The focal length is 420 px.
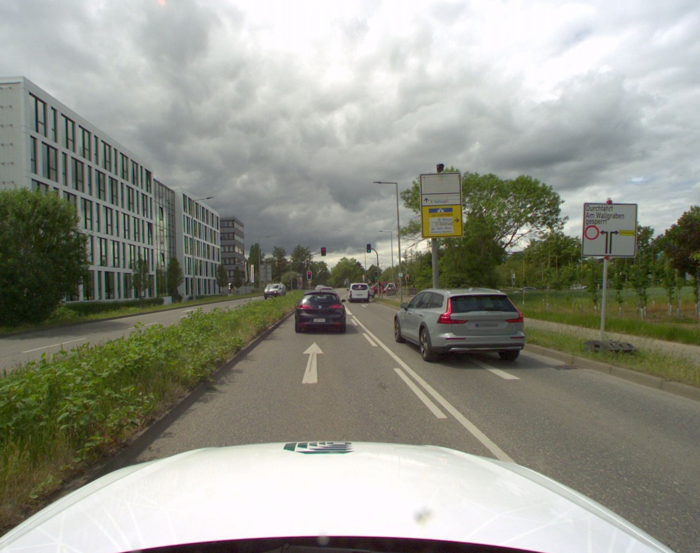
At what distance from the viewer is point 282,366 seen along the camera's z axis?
786 centimetres

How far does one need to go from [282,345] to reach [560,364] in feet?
20.4

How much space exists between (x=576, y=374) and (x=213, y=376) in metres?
5.91

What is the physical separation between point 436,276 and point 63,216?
104 feet

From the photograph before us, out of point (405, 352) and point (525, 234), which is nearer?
point (405, 352)

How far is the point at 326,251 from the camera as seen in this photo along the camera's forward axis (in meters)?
55.8

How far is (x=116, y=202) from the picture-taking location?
45332 millimetres

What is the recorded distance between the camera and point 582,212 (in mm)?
8296

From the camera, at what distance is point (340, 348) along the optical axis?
10223 millimetres

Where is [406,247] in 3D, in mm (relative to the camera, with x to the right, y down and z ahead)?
(5148, -2694, 40268)

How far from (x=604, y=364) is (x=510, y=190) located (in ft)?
111

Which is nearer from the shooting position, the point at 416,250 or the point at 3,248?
the point at 3,248

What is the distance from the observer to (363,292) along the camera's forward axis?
128ft

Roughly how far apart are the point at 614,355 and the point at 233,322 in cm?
917

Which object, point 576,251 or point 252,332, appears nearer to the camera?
point 576,251

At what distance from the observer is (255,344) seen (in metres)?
10.8

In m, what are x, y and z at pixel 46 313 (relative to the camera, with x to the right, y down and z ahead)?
(-13.13, 1.58, 16.72)

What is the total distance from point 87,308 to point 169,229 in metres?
32.6

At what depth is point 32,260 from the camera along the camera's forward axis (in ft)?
49.2

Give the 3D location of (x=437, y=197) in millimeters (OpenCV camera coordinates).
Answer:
(4651, -4227, 23236)

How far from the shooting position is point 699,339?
48.3 feet

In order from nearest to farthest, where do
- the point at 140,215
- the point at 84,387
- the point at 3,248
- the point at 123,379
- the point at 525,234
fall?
the point at 84,387 → the point at 123,379 → the point at 3,248 → the point at 525,234 → the point at 140,215

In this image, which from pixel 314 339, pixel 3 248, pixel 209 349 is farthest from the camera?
pixel 3 248
